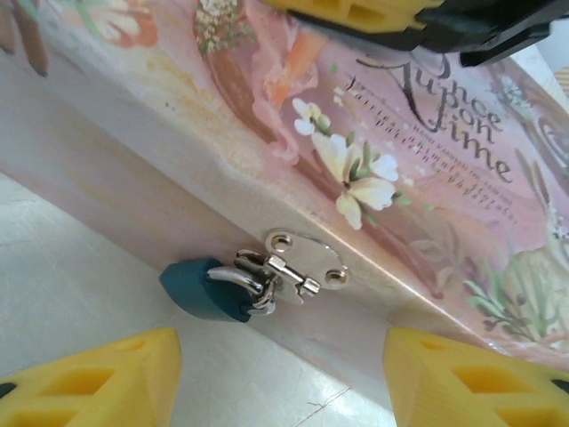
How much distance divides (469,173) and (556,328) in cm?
5.3

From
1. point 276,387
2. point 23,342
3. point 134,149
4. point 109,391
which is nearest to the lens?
point 109,391

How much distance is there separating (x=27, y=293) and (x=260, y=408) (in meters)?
0.094

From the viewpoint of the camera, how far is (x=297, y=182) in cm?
7.8

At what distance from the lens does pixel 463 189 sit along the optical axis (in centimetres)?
10.9

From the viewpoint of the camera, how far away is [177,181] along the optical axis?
0.083m

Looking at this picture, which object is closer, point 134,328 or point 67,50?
point 67,50

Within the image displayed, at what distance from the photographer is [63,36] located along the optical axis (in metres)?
0.066

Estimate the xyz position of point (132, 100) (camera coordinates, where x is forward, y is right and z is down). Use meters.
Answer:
(0.070, -0.030, -0.023)

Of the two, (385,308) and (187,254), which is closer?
(385,308)

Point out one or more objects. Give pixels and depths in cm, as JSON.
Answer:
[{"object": "padlock", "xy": [200, 289], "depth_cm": 10.4}, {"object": "pink illustrated tin", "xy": [427, 178], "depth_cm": 10.2}, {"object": "metal hasp", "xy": [307, 262], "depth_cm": 8.5}]

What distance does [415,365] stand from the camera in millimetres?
74

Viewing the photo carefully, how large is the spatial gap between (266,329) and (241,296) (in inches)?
1.56

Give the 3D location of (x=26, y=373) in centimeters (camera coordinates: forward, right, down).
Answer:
(6.7, -4.9, 3.1)

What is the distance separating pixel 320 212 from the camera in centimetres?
7.8

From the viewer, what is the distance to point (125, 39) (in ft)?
0.233

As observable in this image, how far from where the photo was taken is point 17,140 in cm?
10.3

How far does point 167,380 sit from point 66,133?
68 millimetres
